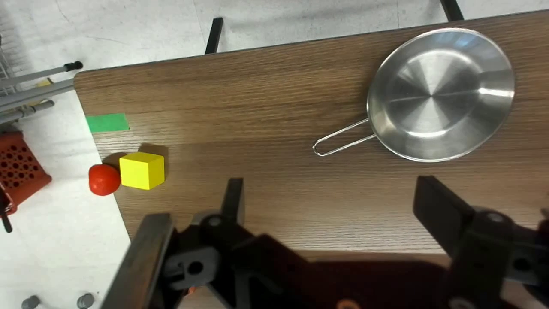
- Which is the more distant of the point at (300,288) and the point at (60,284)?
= point at (60,284)
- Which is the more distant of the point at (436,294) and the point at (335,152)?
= point at (335,152)
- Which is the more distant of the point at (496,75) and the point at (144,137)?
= point at (144,137)
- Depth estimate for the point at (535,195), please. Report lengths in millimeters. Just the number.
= 358
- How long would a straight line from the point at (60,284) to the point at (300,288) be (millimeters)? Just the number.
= 2021
